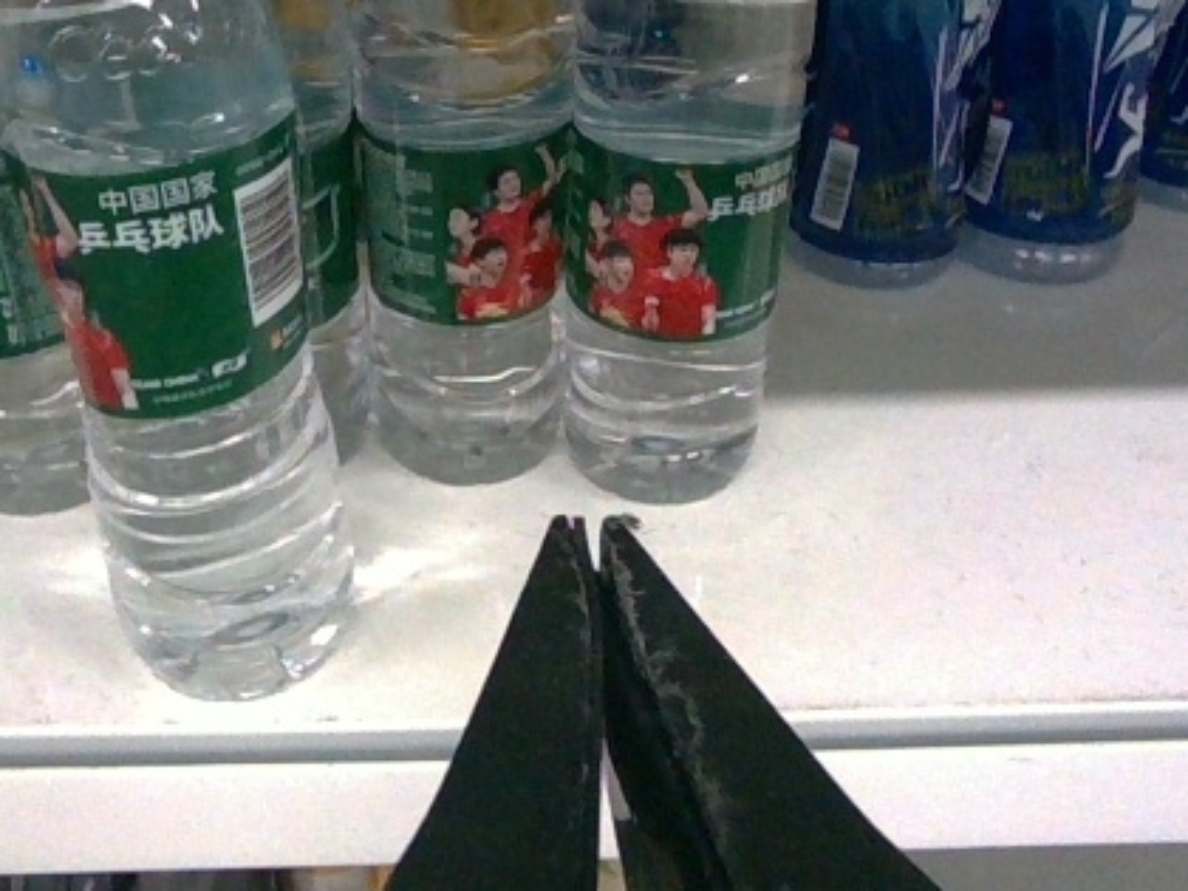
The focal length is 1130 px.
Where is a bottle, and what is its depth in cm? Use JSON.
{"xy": [134, 49], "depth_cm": 20.7}
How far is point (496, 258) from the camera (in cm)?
31.7
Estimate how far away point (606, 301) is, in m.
0.318
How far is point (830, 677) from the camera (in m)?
0.292
